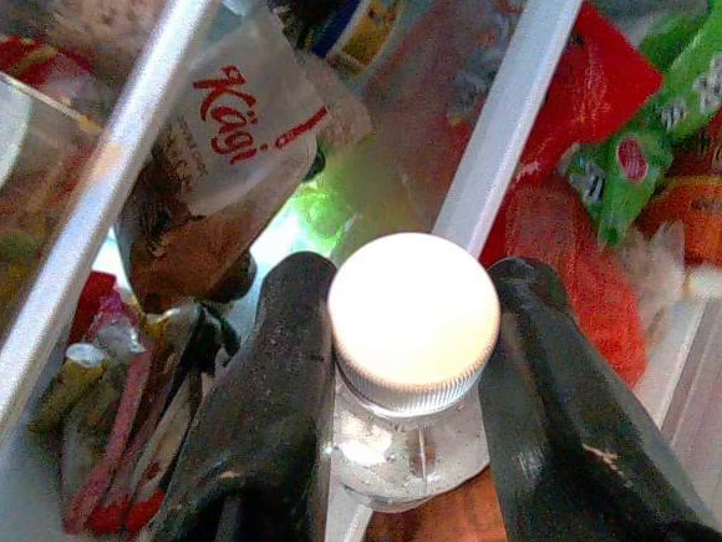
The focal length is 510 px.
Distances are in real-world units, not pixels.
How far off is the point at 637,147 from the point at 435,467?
295mm

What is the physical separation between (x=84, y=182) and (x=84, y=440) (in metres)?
0.319

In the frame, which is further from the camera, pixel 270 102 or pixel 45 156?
pixel 270 102

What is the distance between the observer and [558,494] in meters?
0.063

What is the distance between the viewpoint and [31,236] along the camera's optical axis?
0.149 meters

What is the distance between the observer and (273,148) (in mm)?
260

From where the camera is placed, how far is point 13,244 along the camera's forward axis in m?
0.147

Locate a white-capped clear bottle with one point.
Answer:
(412, 351)

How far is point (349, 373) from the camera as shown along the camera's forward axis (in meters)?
0.082

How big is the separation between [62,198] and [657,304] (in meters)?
0.335

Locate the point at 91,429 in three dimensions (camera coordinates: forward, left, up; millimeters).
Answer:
(398, 209, -123)

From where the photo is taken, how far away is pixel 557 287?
0.281 feet

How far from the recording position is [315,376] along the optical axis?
2.62 inches

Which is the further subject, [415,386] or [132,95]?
[132,95]

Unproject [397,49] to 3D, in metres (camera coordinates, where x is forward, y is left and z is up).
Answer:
(0.405, -0.030, 0.179)

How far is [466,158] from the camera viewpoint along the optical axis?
28.3 cm

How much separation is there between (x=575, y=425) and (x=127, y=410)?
15.47 inches

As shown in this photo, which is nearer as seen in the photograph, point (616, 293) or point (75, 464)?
point (616, 293)
